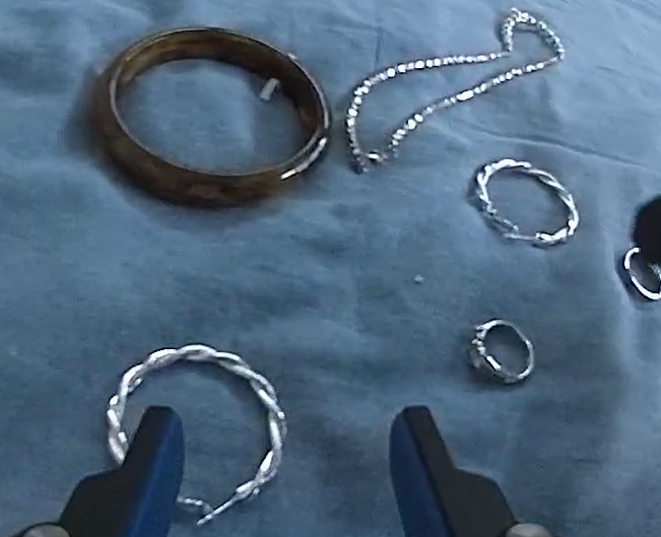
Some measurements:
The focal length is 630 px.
> Does point <652, 347> lie beyond 110 millimetres of the camera? (yes/no)
Yes
> Does point <423, 32> lie beyond 600 millimetres of the camera? (yes/no)
No
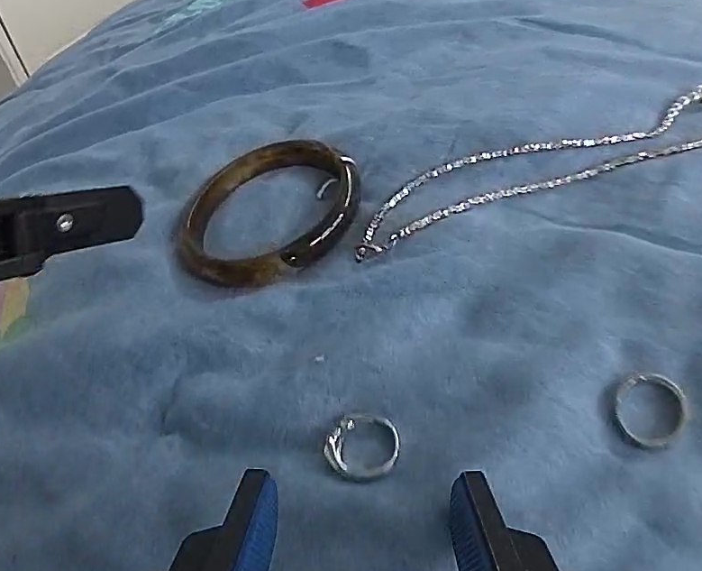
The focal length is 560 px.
> Does point <247, 386> lie beyond 70 millimetres of the camera? (yes/no)
Yes
> Does point <23, 562> lie beyond 400 millimetres of the camera? (yes/no)
No
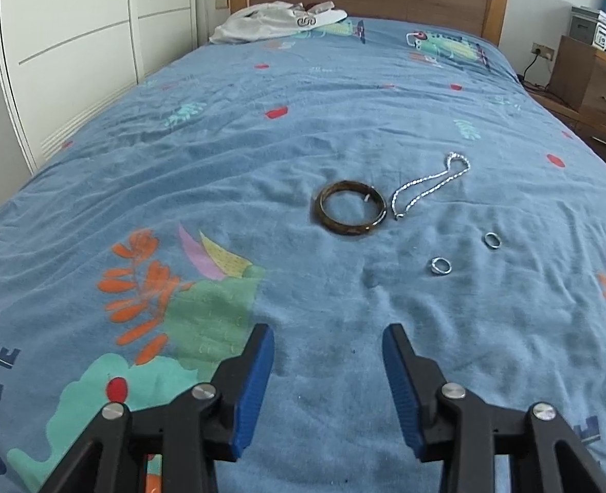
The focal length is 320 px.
> Does point <193, 25> lie beyond 4000 millimetres of the camera? (yes/no)
No
> Does point <410, 171> lie beyond 200 millimetres of the camera? (yes/no)
Yes
